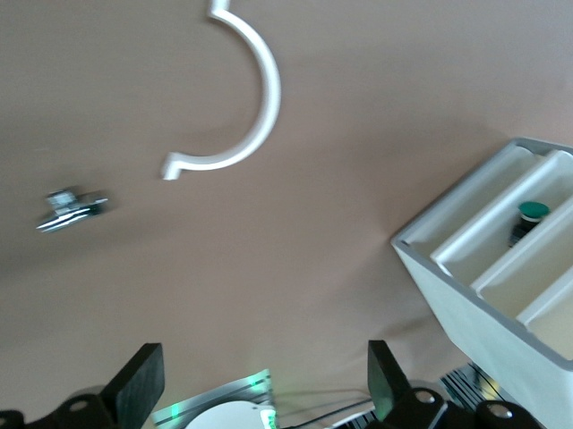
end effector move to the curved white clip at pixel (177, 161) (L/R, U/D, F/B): left by 11.0 cm / up by 10.5 cm / forward by 21.9 cm
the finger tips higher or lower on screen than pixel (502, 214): lower
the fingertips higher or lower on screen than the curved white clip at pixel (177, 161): lower
